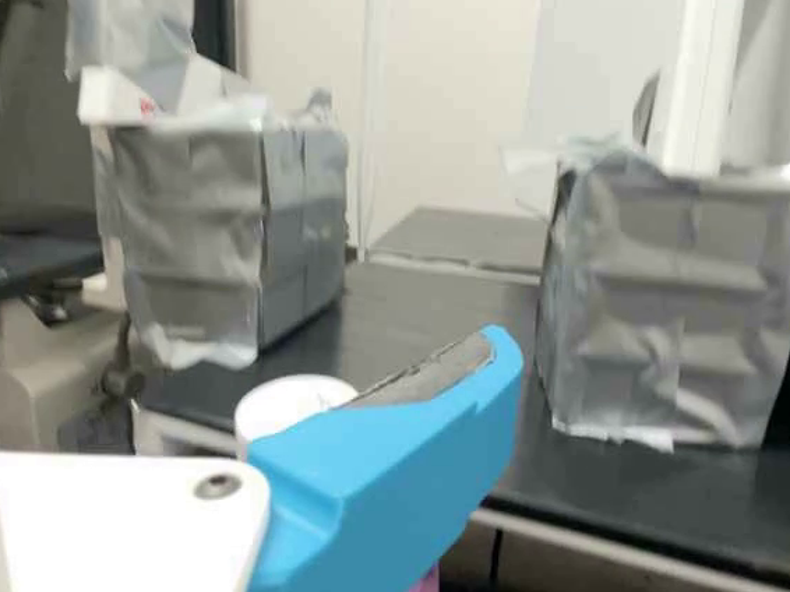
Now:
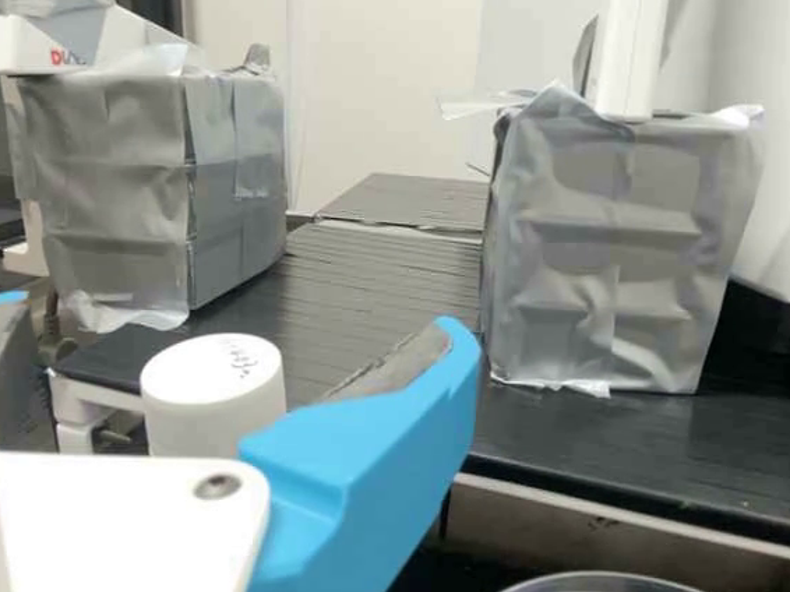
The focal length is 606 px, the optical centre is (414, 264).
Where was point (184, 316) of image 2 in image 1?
[254, 353]
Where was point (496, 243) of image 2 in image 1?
[557, 290]
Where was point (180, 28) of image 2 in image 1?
[234, 65]
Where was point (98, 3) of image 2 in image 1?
[182, 55]
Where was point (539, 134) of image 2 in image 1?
[606, 189]
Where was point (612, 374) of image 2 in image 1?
[675, 427]
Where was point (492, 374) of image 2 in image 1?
[552, 421]
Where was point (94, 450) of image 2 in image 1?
hidden
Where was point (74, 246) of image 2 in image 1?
[153, 283]
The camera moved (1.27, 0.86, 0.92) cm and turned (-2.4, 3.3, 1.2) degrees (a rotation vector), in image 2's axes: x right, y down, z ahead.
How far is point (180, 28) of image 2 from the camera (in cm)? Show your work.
Same point in image 1: (234, 65)
Lens distortion: small
With the camera's turn undone = (234, 65) rotated by (2.4, -3.3, -1.2) degrees = (188, 37)
Parallax in y = 37 - 28 = 9 px, too small to triangulate
Depth ~ 113.7 cm
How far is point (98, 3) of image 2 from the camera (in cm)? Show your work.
Same point in image 1: (182, 55)
Lens distortion: small
With the camera's turn undone = (182, 55) rotated by (2.4, -3.3, -1.2) degrees = (132, 26)
Parallax in x = 132 - 98 = 34 px
Pixels from centre = 132 - 414 = -282 px
Depth = (focal length * move right - pixels from centre * move ahead) / parallax = (606 * 1.27 - (-282) * 0.92) / 34 = (769.62 - (-259.44)) / 34 = 1029.06 / 34 = 30.3 cm
